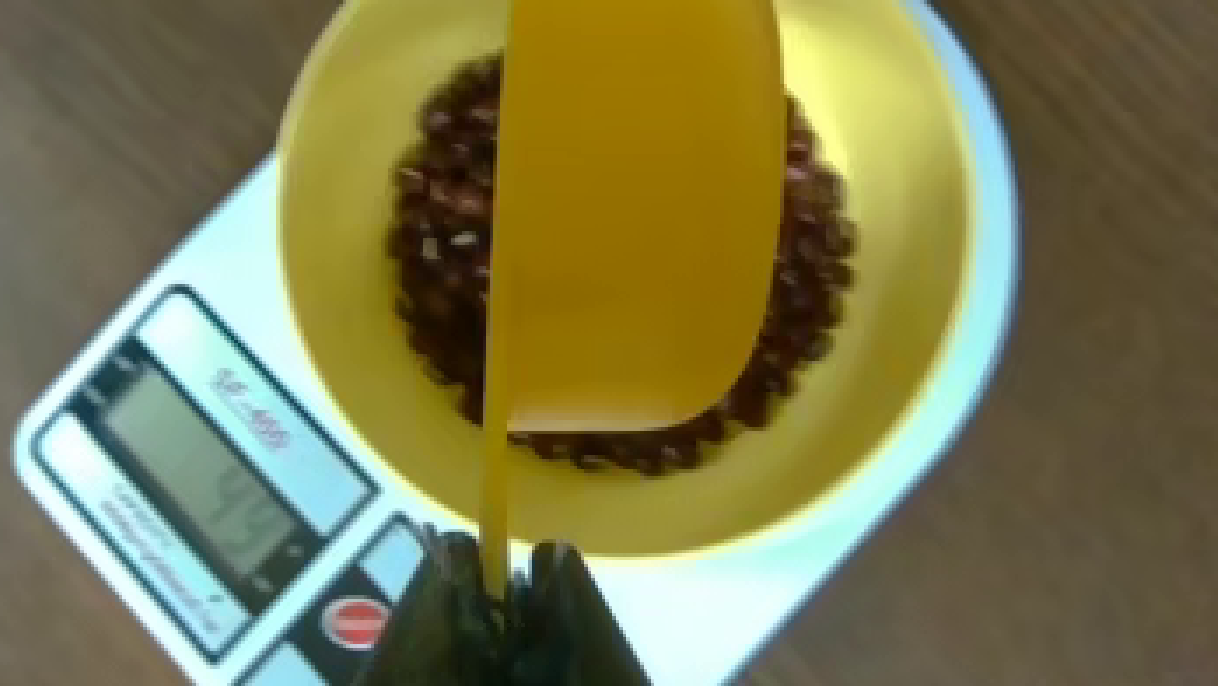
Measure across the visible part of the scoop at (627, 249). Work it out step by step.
Physical size: about 2.9 cm
Opposite edges: (496, 241), (772, 258)
Apparent size = sqrt((772 - 496)^2 + (258 - 241)^2) = 277 px
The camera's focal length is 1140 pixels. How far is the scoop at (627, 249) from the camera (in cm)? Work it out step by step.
Distance from the camera = focal length * physical size / apparent size = 1140 * 2.9 / 277 = 11.9 cm
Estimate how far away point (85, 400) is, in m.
0.265
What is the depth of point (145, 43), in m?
0.301
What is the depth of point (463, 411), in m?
0.223
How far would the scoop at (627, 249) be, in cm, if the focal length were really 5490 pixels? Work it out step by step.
Distance from the camera = focal length * physical size / apparent size = 5490 * 2.9 / 277 = 57.5 cm
